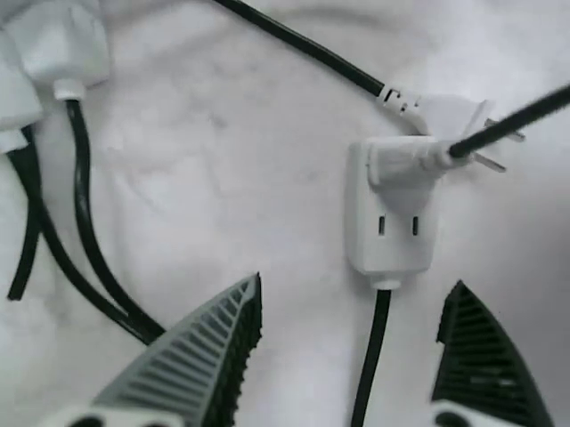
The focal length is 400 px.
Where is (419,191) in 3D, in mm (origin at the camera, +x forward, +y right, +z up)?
(141, 50, 6)

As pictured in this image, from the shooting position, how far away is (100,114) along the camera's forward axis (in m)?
0.157

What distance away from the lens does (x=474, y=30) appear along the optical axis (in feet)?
0.452

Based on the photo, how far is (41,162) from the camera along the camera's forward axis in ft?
0.538

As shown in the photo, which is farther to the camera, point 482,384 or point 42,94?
point 42,94

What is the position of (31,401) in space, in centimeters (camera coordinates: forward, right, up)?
(18.7, -11.3, -8.9)

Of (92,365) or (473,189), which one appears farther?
(92,365)

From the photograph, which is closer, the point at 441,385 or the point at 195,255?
the point at 441,385

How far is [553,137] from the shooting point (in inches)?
5.58

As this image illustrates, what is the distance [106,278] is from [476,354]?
0.427ft

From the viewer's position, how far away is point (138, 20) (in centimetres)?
14.8

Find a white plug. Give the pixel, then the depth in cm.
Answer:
(405, 160), 12.9 cm

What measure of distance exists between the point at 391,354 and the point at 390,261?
0.043 m

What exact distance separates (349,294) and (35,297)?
0.441 ft

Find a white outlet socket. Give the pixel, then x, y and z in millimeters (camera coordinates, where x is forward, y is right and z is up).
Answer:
(389, 218), at (143, 40, -4)

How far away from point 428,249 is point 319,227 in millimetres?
40

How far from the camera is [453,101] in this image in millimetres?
142

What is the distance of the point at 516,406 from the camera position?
7.9 cm

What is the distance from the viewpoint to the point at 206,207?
0.159m
